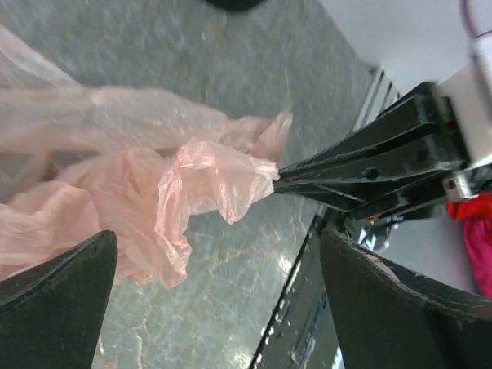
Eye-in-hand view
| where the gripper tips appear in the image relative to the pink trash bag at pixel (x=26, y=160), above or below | Below |
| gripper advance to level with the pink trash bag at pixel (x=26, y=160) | 11.0 centimeters |
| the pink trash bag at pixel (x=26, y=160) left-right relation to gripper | Left |
